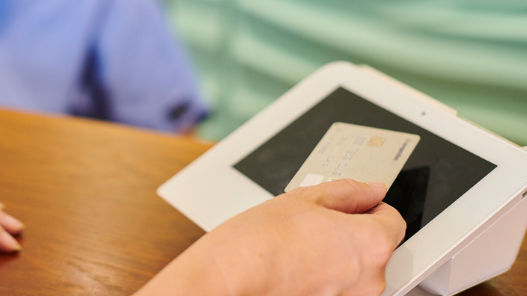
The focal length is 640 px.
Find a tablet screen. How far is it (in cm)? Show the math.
Location: (409, 186)
Opposite edges: (257, 148), (486, 175)
Size in the image = sqrt((486 - 257)^2 + (175 - 148)^2) = 231 px
Actual size ≈ 15.0 cm
Depth = focal length * actual size / size in the image = 640 * 15.0 / 231 = 41.6 cm
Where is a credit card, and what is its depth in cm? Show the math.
Location: (355, 155)
Opposite edges: (285, 188), (420, 139)
Size in the image = sqrt((420 - 285)^2 + (188 - 139)^2) = 144 px
Actual size ≈ 9.3 cm
Depth = focal length * actual size / size in the image = 640 * 9.3 / 144 = 41.3 cm
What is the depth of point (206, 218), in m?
0.427
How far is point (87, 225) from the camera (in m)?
0.477
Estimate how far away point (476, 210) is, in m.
0.368
